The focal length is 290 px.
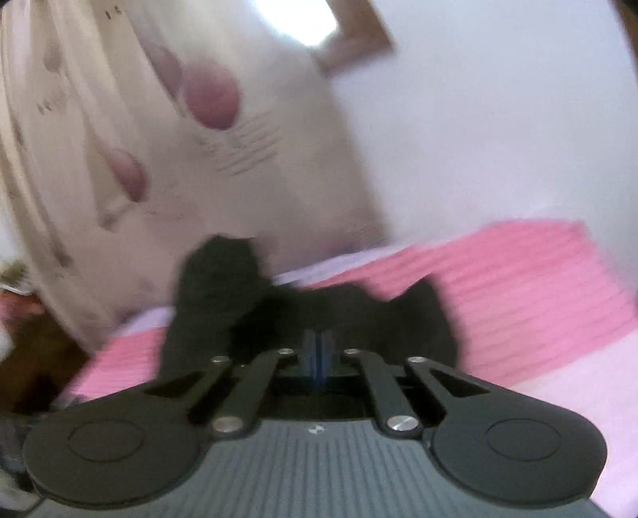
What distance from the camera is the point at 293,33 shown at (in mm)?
364

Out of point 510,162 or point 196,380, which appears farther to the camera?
point 510,162

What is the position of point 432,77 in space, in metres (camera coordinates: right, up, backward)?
(0.182, 0.289, -0.365)

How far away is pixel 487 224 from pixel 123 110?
2.476ft

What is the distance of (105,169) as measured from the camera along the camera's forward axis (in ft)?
2.061

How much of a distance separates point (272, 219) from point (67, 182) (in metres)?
0.704

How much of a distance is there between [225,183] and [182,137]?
0.132 m

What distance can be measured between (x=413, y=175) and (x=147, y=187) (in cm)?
54.0

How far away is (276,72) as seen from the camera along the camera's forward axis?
397mm

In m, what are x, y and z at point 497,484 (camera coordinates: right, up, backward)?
(0.031, -0.038, -0.033)

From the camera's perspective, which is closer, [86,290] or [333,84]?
[333,84]

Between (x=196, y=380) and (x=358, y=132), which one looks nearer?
(x=196, y=380)

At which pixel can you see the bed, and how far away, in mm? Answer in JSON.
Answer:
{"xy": [538, 279], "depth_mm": 278}

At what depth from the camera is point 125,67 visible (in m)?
0.415

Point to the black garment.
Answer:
(339, 314)

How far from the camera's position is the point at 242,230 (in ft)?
1.915

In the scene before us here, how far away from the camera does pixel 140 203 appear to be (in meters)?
0.584

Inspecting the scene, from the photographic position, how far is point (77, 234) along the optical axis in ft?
2.376

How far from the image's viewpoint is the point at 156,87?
431 millimetres
